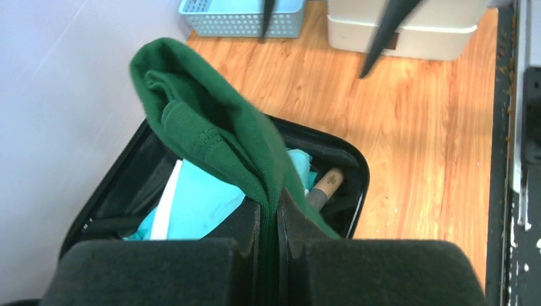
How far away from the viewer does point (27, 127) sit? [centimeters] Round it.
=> 43 cm
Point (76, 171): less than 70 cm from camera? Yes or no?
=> yes
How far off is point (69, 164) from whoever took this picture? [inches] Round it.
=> 20 in
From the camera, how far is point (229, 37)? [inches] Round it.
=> 27 in
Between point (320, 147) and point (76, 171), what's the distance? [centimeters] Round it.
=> 46 cm
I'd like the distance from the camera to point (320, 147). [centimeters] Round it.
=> 45 cm
